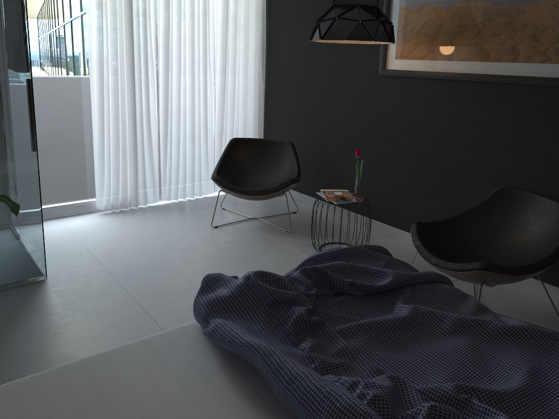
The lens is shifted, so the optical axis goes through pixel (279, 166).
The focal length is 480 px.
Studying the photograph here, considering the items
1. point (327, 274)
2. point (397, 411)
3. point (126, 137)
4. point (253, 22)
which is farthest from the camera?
point (253, 22)

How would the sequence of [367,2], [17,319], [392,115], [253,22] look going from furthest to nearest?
[253,22], [392,115], [367,2], [17,319]

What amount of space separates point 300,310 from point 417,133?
2.44 meters

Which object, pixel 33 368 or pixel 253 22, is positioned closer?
pixel 33 368

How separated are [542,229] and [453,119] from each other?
1001mm

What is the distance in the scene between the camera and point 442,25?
345 cm

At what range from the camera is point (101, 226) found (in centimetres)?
408

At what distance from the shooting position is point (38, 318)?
8.67 ft

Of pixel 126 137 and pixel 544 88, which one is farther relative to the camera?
pixel 126 137

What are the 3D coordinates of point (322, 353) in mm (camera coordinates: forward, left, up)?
(1517, -135, -590)

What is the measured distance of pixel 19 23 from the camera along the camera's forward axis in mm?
2747

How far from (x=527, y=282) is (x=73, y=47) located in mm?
3934

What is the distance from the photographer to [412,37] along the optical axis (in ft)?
12.0

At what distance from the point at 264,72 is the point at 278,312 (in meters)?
3.84

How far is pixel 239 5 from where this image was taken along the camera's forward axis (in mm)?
4862

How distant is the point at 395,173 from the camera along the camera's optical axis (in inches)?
155

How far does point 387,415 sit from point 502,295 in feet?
7.24

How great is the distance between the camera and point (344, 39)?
3113mm

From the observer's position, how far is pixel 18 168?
114 inches

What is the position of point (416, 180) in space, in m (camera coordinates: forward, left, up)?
(3.79, -1.07, -0.11)

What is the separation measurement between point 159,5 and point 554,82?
325 centimetres

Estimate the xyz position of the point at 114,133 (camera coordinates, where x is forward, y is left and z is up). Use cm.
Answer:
(435, 149, 30)

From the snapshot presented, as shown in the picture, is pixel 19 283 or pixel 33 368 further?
pixel 19 283
